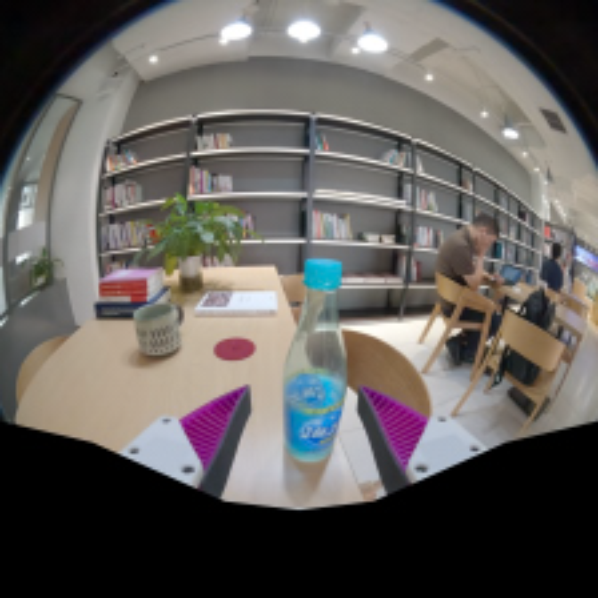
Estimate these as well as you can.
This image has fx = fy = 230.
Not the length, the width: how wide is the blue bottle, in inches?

around 2.0 inches

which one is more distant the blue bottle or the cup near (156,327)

the cup

